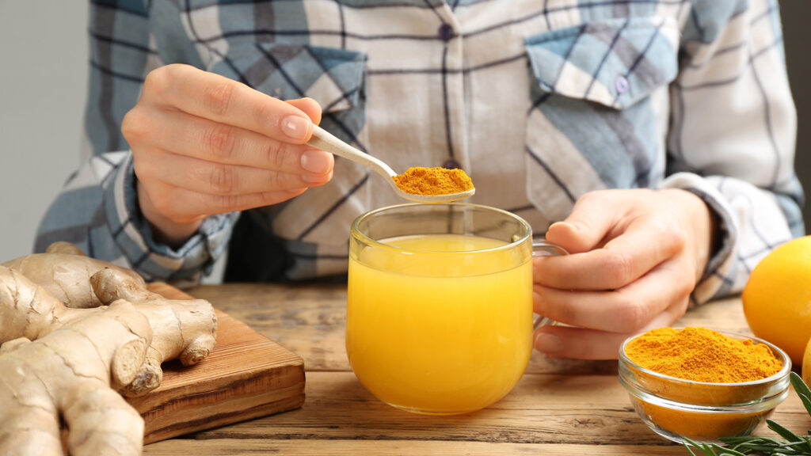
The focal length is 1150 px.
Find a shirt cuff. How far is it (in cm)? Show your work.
Location: (154, 252)
Endpoints: (104, 201), (211, 267)
Apparent size = sqrt((211 - 104)**2 + (267 - 201)**2) = 126 px
True size ~ 7.5 cm
Depth = focal length * true size / apparent size = 1150 * 7.5 / 126 = 68.5 cm
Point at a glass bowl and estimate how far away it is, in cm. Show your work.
Location: (702, 399)
Endpoints: (631, 399), (785, 397)
Apparent size = sqrt((785 - 631)**2 + (399 - 397)**2) = 154 px
True size ~ 6.6 cm
Depth = focal length * true size / apparent size = 1150 * 6.6 / 154 = 49.3 cm
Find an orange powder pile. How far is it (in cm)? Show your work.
Location: (702, 355)
Endpoints: (626, 346), (781, 365)
Apparent size = sqrt((781 - 626)**2 + (365 - 346)**2) = 156 px
True size ~ 6.9 cm
Depth = focal length * true size / apparent size = 1150 * 6.9 / 156 = 50.9 cm
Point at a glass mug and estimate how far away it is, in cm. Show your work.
Location: (440, 305)
Endpoints: (426, 414), (453, 203)
Apparent size = sqrt((453 - 426)**2 + (414 - 203)**2) = 213 px
True size ~ 9.4 cm
Depth = focal length * true size / apparent size = 1150 * 9.4 / 213 = 50.8 cm
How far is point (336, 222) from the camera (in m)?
0.746
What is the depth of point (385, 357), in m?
0.510
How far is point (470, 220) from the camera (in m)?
0.552
